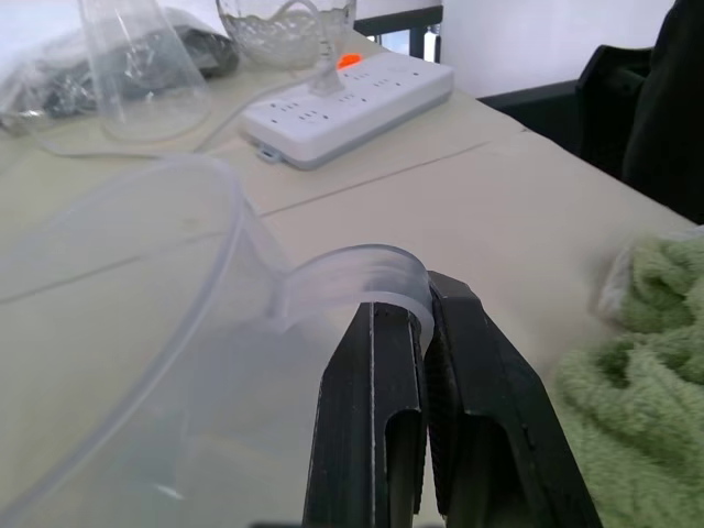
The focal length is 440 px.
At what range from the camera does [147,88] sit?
0.398m

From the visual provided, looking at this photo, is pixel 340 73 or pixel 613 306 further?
pixel 340 73

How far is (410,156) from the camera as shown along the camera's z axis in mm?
343

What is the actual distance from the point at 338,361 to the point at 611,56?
32.15 inches

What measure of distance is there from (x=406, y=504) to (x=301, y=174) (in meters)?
0.289

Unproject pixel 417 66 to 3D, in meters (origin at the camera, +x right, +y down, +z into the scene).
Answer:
(0.067, -0.187, 0.410)

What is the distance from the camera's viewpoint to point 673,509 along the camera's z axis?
124 millimetres

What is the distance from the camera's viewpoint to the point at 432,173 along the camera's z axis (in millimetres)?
322

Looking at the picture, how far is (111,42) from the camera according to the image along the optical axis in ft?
1.209

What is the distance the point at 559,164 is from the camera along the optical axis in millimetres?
319

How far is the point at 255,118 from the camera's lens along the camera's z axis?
13.84 inches

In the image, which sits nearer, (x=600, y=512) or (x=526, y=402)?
(x=526, y=402)

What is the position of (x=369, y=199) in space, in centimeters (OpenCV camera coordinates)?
(1.6, -4.4, 30.1)

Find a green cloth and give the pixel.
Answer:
(638, 331)

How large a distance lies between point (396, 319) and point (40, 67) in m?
0.534

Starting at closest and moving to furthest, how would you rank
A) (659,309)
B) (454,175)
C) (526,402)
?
1. (526,402)
2. (659,309)
3. (454,175)

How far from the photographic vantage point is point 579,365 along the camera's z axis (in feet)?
0.536

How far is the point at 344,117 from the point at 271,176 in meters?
0.077
